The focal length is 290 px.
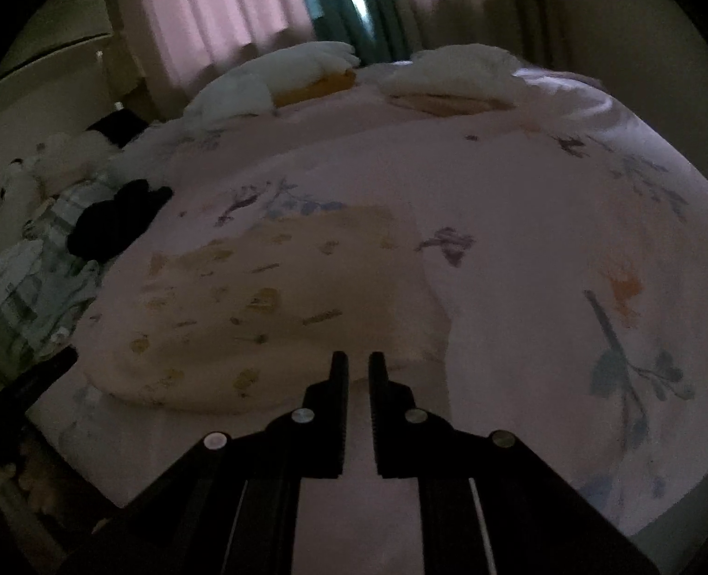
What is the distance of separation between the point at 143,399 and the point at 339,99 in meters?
0.694

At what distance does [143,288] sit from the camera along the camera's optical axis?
354mm

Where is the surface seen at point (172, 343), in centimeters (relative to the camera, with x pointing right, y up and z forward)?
(-18.9, -5.8, 24.9)

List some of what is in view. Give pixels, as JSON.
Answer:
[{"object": "garment", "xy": [274, 311]}]

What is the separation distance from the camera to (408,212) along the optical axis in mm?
298

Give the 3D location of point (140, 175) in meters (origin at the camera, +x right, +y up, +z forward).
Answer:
(-0.737, 0.385, 0.713)

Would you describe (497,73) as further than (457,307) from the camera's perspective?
Yes

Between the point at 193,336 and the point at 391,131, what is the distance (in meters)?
0.472

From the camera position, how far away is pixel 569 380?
134 millimetres

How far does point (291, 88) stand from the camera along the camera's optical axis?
63.1cm

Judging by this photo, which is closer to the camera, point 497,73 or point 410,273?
point 410,273

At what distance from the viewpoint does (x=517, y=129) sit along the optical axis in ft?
1.243

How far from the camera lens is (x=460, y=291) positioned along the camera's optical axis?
8.26 inches

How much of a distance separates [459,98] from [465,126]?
7.3cm

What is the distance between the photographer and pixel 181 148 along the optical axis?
70.5cm

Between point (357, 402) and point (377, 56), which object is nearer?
point (357, 402)

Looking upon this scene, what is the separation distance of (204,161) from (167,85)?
1072 millimetres

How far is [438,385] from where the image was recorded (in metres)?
0.165
